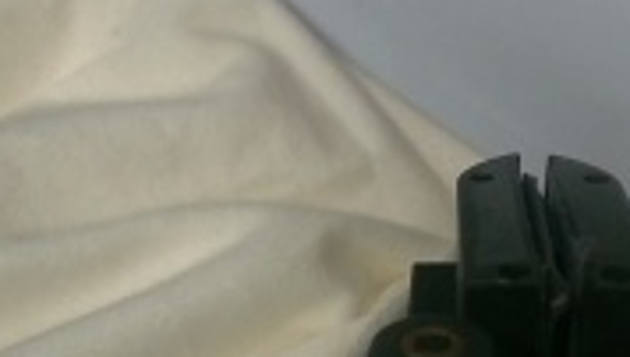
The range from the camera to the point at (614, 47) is thirteen centimetres.
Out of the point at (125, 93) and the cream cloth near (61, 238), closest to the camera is the cream cloth near (61, 238).
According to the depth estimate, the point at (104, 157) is twelve centimetres from the camera.
